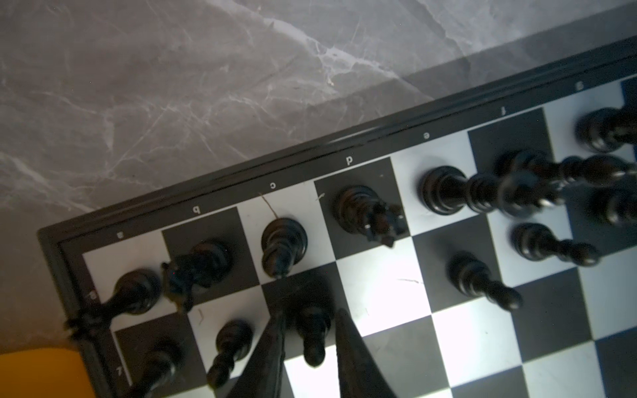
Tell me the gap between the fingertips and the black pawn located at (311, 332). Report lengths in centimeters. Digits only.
0.5

